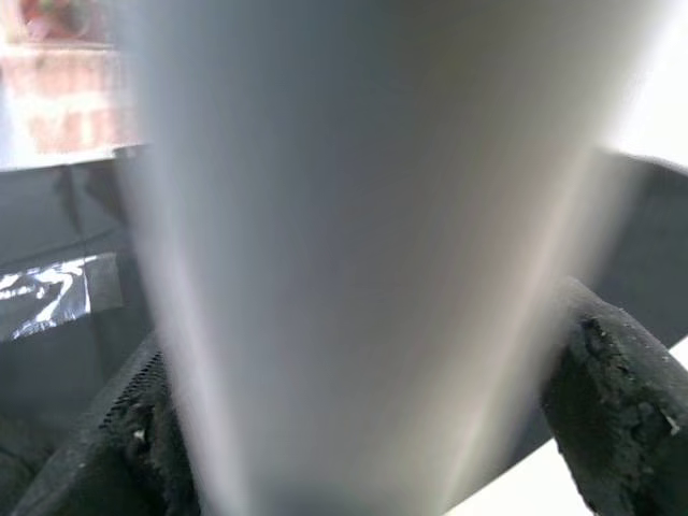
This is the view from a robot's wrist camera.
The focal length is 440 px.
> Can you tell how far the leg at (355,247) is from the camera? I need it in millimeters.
Roughly 52mm
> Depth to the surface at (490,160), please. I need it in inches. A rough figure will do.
Roughly 2in
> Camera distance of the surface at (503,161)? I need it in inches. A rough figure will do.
Roughly 2in
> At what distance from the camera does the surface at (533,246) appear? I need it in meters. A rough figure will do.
Roughly 0.06m
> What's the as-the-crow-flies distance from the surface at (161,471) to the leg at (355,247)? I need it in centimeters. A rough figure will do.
Roughly 5cm
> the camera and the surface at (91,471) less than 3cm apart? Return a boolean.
False
